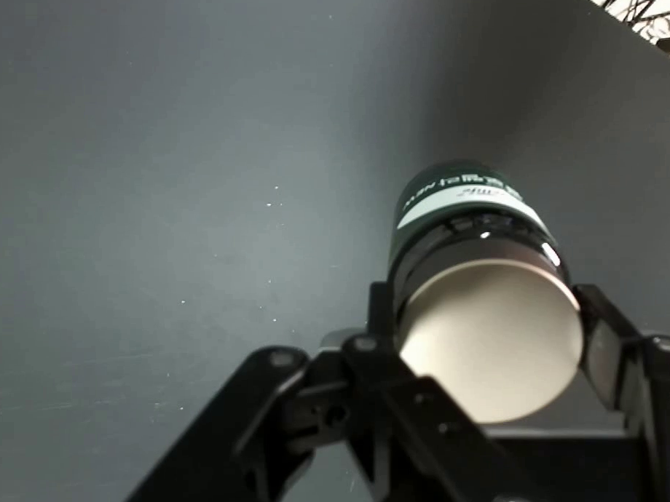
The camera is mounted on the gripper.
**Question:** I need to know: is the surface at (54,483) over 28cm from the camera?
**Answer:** Yes.

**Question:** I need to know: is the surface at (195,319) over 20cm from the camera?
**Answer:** Yes.

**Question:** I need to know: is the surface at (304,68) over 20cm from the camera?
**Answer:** Yes.

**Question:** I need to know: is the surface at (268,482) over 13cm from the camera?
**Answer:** No.

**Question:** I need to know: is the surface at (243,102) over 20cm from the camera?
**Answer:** Yes.

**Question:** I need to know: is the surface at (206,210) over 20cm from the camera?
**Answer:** Yes.

